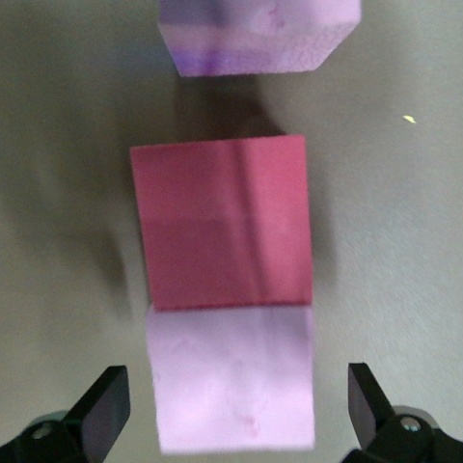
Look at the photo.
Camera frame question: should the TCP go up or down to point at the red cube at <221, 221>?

up

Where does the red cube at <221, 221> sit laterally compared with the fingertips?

4 millimeters to the left

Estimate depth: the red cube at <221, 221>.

approx. 129 millimeters

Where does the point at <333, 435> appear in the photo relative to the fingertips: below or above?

below

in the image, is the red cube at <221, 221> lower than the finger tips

no

